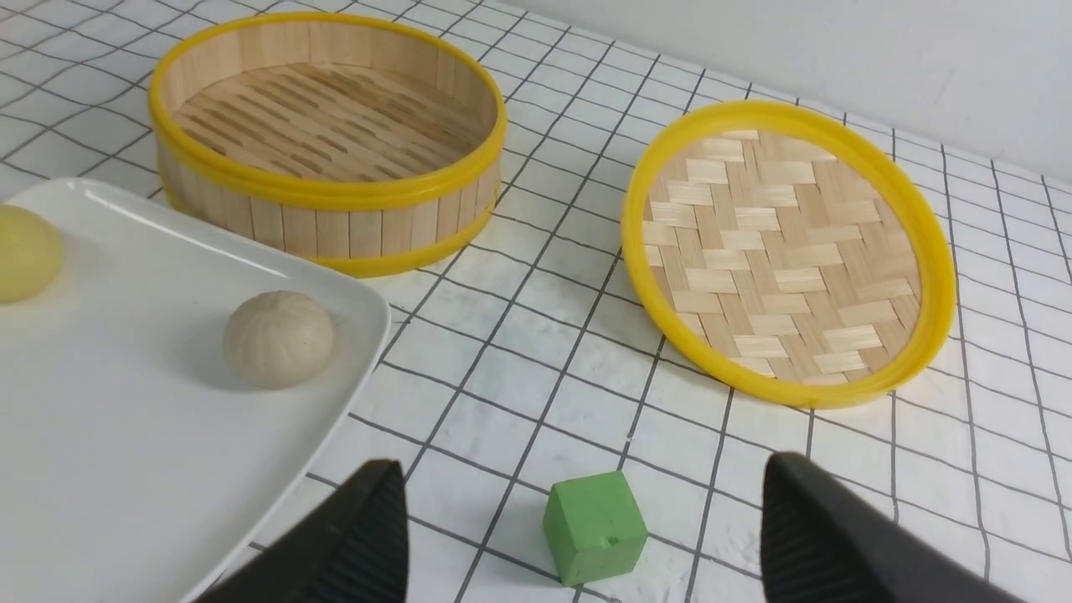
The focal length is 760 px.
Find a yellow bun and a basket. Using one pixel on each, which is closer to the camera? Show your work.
Yellow bun: at (31, 244), depth ≈ 39.4 cm
Basket: at (329, 115), depth ≈ 54.6 cm
Depths: 39.4 < 54.6
Answer: yellow bun
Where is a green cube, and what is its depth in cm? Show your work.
Location: (593, 522)
Edge pixels: (547, 538), (641, 516)
Apparent span = √((641 - 547)² + (538 - 516)²) = 97 px
Actual span ≈ 4.5 cm
Depth = focal length × actual span / apparent span = 760 × 4.5 / 97 = 35.3 cm
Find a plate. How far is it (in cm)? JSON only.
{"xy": [157, 455], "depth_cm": 35.6}
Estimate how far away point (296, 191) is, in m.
0.424
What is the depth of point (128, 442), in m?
0.358
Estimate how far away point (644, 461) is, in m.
0.406
